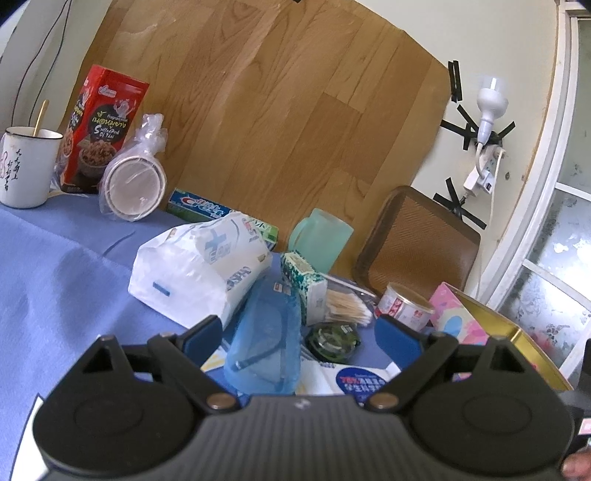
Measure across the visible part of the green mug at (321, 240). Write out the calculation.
Physical size ≈ 8.9 cm
Edges: (296, 225), (340, 252)
Size in the image = √((340 − 296)² + (252 − 225)²) = 52 px
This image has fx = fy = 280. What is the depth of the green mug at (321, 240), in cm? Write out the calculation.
Distance from the camera = focal length × physical size / size in the image = 280 × 8.9 / 52 = 47.9 cm
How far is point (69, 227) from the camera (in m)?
0.212
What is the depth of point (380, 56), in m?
0.430
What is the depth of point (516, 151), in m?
0.588
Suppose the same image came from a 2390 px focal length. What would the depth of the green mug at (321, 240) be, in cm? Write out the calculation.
Distance from the camera = focal length × physical size / size in the image = 2390 × 8.9 / 52 = 409.1 cm
